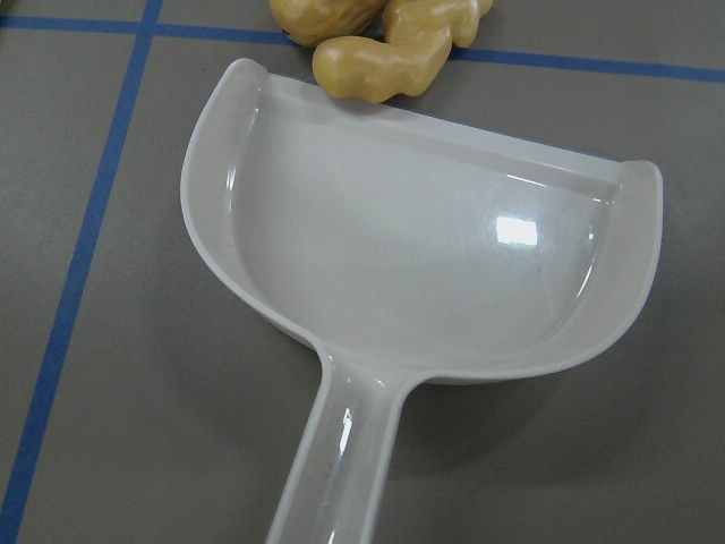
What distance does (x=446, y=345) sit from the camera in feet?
0.86

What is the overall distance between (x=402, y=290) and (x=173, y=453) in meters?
0.13

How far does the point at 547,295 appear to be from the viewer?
27.3 cm

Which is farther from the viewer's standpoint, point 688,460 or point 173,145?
point 173,145

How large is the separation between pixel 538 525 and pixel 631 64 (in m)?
0.28

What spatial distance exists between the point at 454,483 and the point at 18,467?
19.7 cm

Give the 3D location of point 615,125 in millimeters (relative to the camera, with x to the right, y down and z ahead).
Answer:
(151, -90, 315)

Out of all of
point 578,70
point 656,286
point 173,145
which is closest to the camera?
point 656,286

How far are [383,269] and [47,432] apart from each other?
17.7 centimetres

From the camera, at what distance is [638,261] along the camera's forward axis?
0.25m

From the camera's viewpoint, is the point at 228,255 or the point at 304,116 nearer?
the point at 228,255

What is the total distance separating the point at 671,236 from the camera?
0.29m

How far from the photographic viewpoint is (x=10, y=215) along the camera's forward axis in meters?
0.28

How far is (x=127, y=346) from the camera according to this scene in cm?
25.7

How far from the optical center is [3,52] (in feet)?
1.04

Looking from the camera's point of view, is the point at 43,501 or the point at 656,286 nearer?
the point at 43,501

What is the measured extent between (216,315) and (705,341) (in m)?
0.25

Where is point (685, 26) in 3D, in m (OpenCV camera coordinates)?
(0.213, -0.164, 0.345)

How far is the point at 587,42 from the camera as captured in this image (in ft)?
1.11

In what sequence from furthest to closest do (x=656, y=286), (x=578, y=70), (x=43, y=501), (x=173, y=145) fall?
(x=578, y=70) > (x=173, y=145) > (x=656, y=286) > (x=43, y=501)

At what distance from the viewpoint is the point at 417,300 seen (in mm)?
270

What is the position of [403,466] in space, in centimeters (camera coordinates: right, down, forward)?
(1.9, 8.8, 24.2)

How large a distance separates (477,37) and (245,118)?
15.8 centimetres
